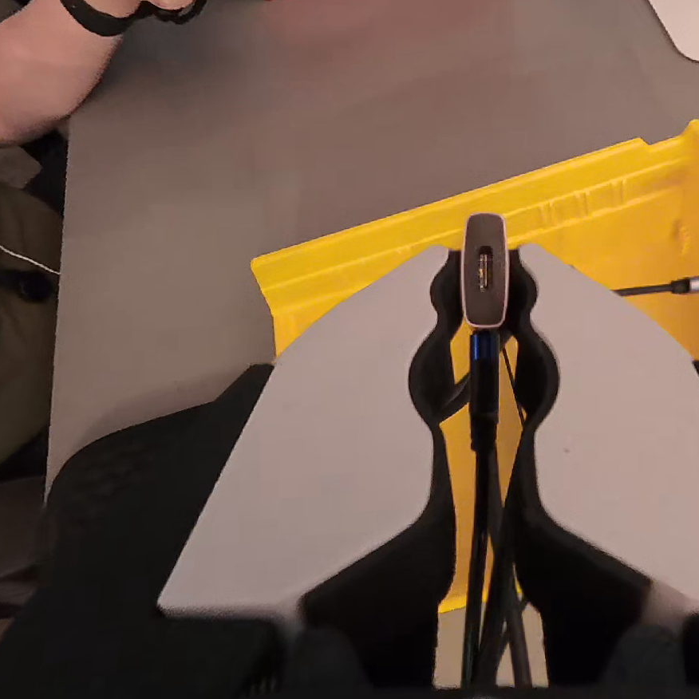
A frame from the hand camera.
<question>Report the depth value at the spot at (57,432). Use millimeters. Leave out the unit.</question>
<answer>555</answer>
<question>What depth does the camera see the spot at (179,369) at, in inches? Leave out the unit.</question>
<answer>21.0</answer>
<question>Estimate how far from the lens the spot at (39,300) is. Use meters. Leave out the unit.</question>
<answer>0.711</answer>
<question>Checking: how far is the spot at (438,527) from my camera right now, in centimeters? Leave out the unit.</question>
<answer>7.4</answer>
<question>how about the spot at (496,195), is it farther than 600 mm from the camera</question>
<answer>no</answer>
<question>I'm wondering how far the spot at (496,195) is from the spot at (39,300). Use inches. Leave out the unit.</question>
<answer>20.2</answer>
